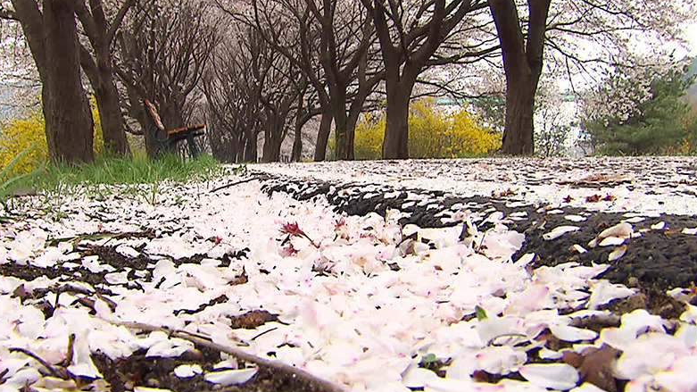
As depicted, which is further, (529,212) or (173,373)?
(529,212)

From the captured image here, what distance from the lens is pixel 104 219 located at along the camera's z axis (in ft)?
8.92

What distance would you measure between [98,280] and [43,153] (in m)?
10.7

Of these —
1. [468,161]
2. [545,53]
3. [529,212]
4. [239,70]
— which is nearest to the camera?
[529,212]

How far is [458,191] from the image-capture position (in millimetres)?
2598

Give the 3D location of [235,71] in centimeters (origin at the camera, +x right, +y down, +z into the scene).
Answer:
(-479, -520, 2389)

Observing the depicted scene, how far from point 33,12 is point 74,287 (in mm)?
6043

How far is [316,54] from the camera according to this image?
780 inches

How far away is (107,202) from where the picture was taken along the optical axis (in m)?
3.46

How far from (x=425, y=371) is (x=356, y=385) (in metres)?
0.11

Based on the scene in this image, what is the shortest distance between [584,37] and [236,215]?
14.5 m

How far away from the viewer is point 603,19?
47.8ft

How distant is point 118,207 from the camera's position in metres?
3.25

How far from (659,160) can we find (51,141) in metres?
6.27

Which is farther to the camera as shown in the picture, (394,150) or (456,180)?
(394,150)

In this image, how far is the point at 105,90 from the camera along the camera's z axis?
28.2ft

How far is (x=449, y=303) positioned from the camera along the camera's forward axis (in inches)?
45.6

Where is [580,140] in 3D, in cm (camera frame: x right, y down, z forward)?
(1151, -278, 2999)

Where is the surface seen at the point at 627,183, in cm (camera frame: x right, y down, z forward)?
(141, -6, 307)

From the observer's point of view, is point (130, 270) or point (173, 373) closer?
point (173, 373)

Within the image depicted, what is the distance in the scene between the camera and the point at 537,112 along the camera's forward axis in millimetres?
25698

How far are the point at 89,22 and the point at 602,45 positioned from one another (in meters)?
12.5

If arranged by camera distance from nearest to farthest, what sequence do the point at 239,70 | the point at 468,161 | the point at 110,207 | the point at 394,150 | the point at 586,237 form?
the point at 586,237, the point at 110,207, the point at 468,161, the point at 394,150, the point at 239,70
